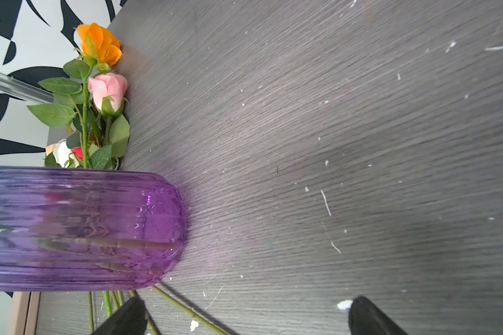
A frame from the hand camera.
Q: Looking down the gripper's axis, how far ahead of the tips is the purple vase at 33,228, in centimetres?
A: approx. 6.6 centimetres
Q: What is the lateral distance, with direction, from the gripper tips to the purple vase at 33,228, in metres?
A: left 0.147 metres
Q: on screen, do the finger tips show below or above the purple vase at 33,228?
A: below
